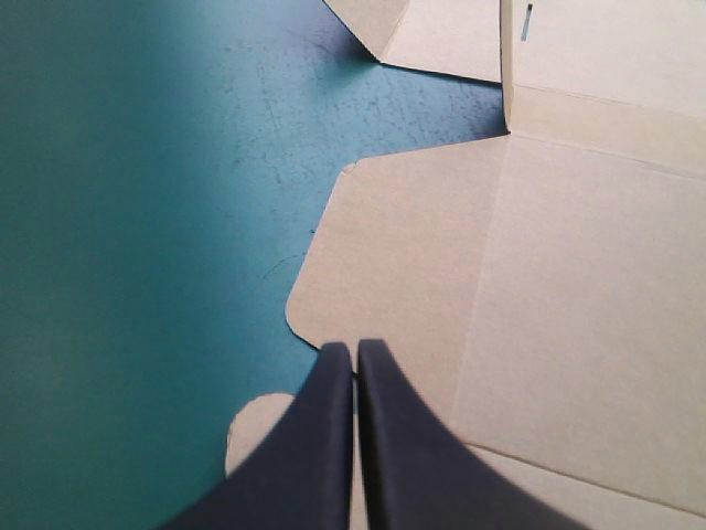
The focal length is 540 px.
The point at (461, 158) lies at roughly 37 centimetres from the camera.
Along the camera's viewing axis, the point at (227, 145) is 38 centimetres out.
The point at (91, 403) lies at roughly 26 centimetres from the camera.
The direct distance between the point at (227, 145) and the point at (47, 275) works out to 14 centimetres.
The estimated depth of the point at (47, 275) from the camera is 31 centimetres.
